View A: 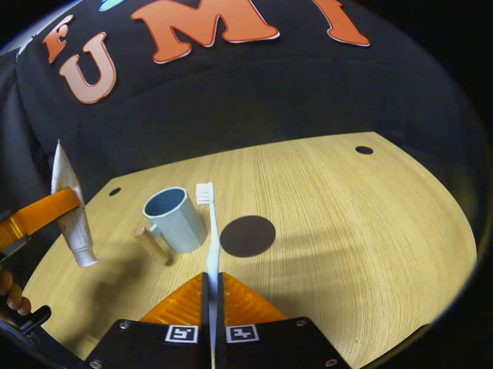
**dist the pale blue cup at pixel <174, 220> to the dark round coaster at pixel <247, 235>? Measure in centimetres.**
12.3cm

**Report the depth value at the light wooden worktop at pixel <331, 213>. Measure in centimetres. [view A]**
30.3cm or so.

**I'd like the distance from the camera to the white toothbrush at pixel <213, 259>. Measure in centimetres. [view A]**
Around 13.6cm.

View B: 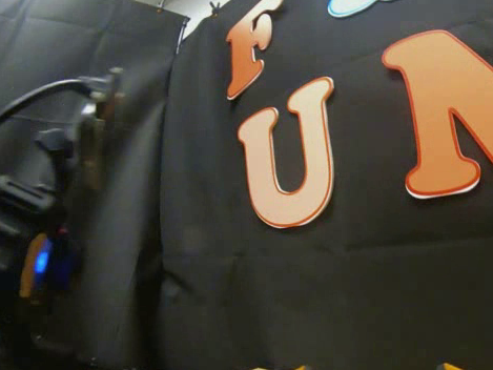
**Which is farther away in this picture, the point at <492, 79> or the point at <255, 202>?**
The point at <255, 202> lies farther out.

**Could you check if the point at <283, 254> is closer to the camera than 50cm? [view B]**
No.

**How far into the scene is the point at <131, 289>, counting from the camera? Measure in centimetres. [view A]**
The point at <131, 289> sits about 22.8cm away.

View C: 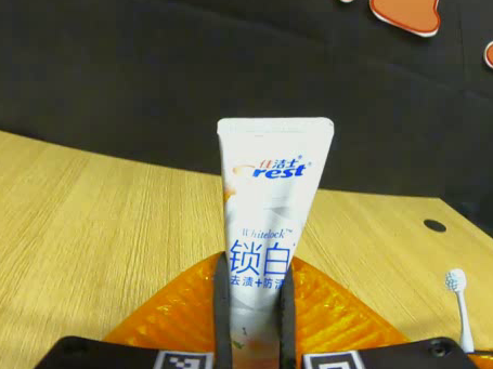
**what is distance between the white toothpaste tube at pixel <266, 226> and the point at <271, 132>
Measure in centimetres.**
3.9cm or so.

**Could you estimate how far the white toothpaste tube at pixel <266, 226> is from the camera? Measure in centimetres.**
I'd say 12.4cm.

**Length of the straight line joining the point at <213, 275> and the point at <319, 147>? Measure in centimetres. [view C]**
Around 7.1cm.

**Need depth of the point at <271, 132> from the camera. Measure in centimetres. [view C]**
Roughly 11.0cm from the viewpoint.

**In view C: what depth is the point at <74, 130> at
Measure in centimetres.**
The camera is 61.4cm from the point at <74, 130>.

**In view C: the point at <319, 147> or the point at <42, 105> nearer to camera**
The point at <319, 147> is nearer.

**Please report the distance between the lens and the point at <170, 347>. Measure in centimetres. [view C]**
Roughly 9.0cm.

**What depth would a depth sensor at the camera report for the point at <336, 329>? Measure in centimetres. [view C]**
I'd say 10.0cm.

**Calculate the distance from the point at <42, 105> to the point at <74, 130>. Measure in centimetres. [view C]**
~8.6cm

